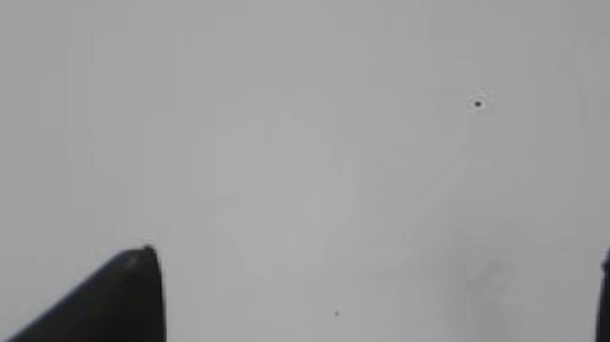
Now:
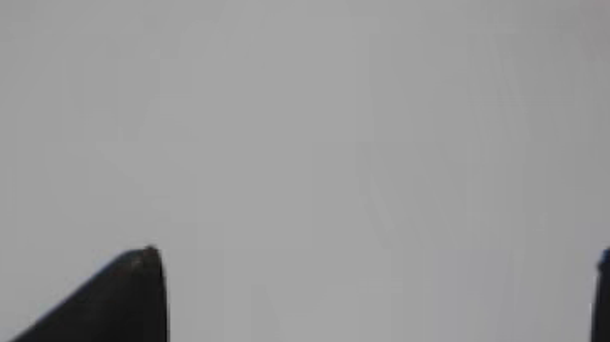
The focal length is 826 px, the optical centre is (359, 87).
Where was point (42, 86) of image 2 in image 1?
out of view
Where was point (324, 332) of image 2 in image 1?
[194, 214]
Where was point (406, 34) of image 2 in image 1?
out of view
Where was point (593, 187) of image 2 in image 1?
out of view
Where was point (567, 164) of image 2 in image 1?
out of view
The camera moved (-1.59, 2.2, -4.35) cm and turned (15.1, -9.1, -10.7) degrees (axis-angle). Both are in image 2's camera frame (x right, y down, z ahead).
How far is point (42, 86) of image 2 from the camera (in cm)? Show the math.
Same point in image 1: out of view, so can't triangulate
Depth by eye ≈ 47.0 cm
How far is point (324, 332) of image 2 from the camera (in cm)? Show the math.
Same point in image 1: (194, 214)
Lens distortion: small
Corrected for the turn = (194, 214) rotated by (-15.1, 9.1, 10.7) degrees = (277, 422)
Parallax in y = 422 - 332 = 90 px
Pixels from centre = 422 - 87 = 335 px
Depth = (focal length · move down - pixels from centre · move ahead) / parallax = (826 · 2.2 - 335 · (-4.35)) / 90 = (1817.2 - (-1457.25)) / 90 = 3274.45 / 90 = 36.4 cm
